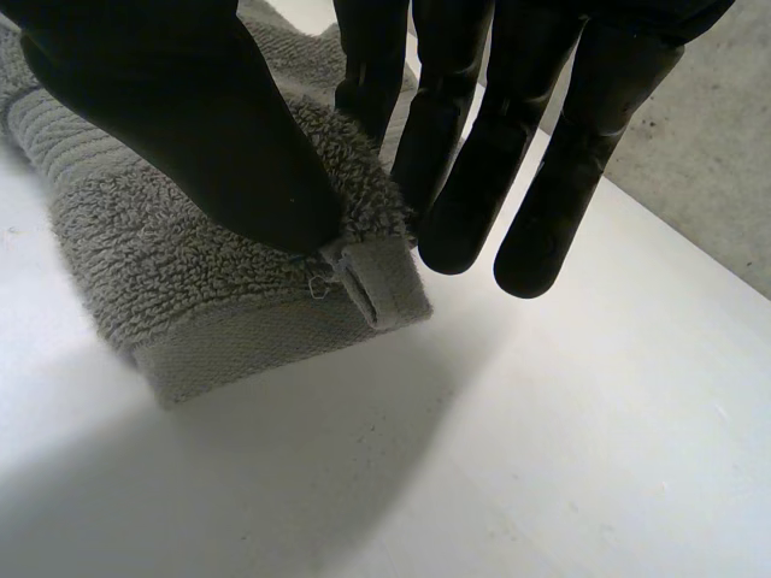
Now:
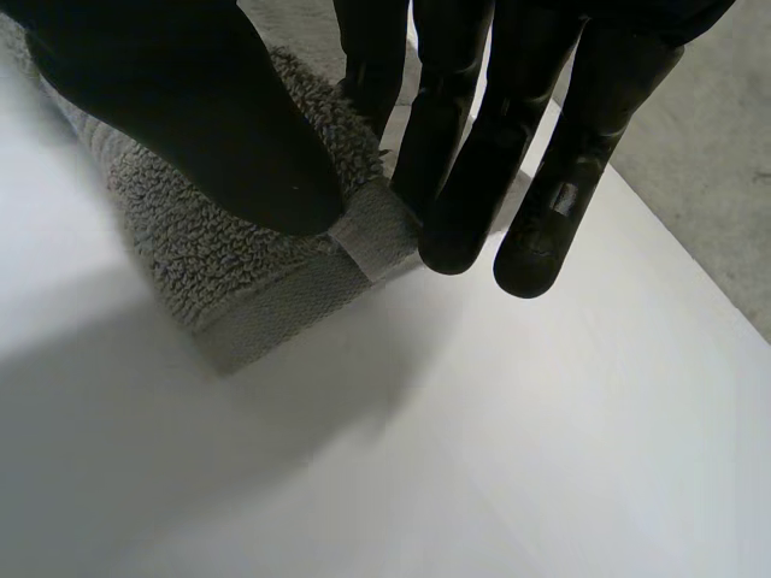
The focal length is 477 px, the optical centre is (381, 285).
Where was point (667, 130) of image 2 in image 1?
[718, 178]
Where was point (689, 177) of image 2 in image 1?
[753, 222]
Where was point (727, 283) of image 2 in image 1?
out of view
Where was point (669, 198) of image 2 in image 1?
[734, 246]
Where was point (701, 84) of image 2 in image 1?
[746, 128]
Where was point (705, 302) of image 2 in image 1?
out of view
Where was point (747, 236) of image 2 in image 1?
out of view
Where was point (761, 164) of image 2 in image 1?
out of view
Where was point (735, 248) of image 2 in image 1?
out of view
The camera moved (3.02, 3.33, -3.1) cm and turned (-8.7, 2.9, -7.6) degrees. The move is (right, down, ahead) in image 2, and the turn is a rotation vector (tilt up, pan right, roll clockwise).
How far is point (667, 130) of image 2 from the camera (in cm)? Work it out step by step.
Same point in image 1: (718, 178)
Lens distortion: small
Corrected for the turn = (718, 178) rotated by (8.7, -2.9, 7.6) degrees = (711, 149)
Parallax in x = 711 − 667 = 44 px
Pixels from centre = 711 − 381 = 330 px
Depth = (focal length × move right − pixels from centre × move ahead) / parallax = (477 × 3.02 − 330 × (-3.1)) / 44 = (1440.54 − (-1023)) / 44 = 2463.54 / 44 = 56.0 cm
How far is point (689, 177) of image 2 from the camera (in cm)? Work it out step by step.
Same point in image 1: (753, 222)
Lens distortion: small
Corrected for the turn = (753, 222) rotated by (8.7, -2.9, 7.6) degrees = (733, 199)
Parallax in x = 733 − 689 = 44 px
Pixels from centre = 733 − 381 = 352 px
Depth = (focal length × move right − pixels from centre × move ahead) / parallax = (477 × 3.02 − 352 × (-3.1)) / 44 = (1440.54 − (-1091.2)) / 44 = 2531.74 / 44 = 57.5 cm
